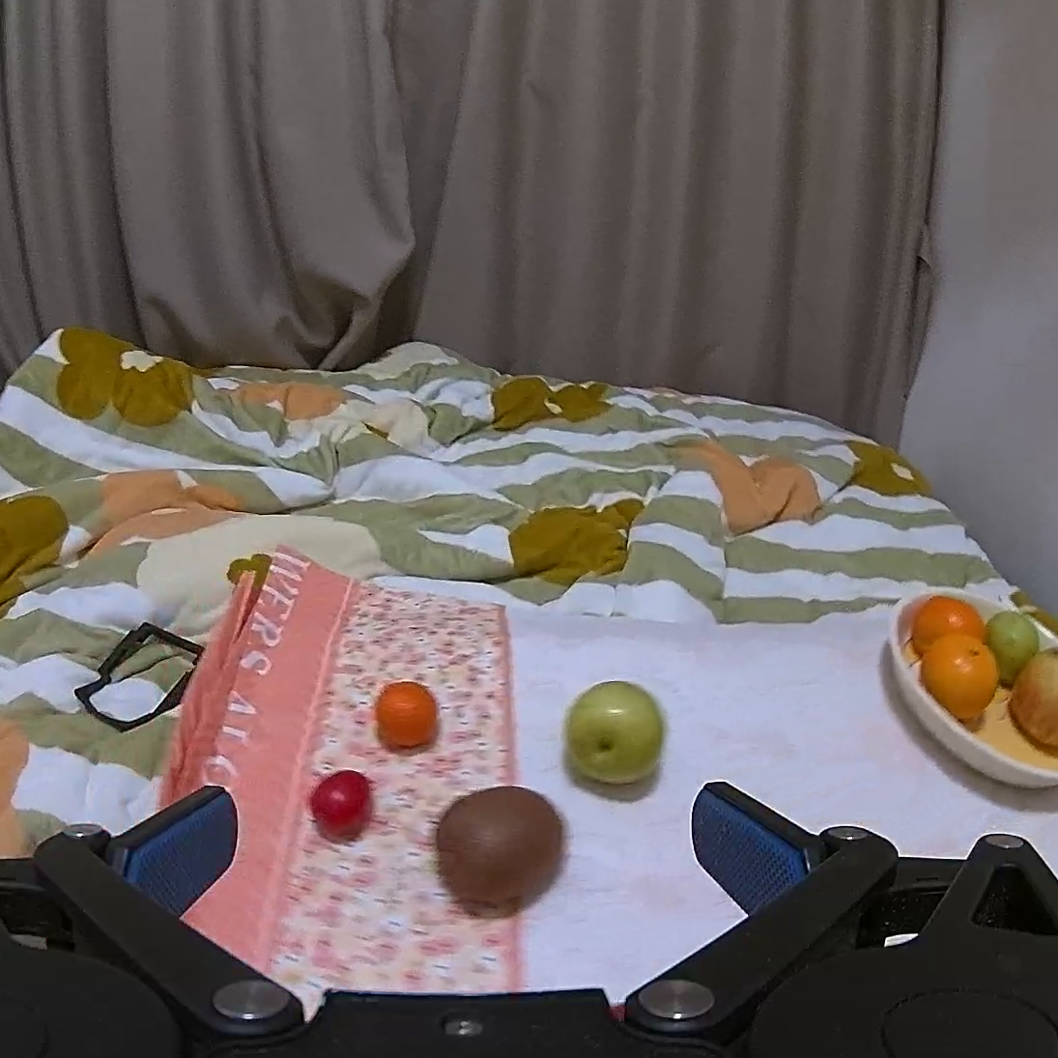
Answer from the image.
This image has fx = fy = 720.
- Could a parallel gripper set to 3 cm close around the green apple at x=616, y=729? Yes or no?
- no
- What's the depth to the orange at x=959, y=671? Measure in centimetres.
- 38.4 cm
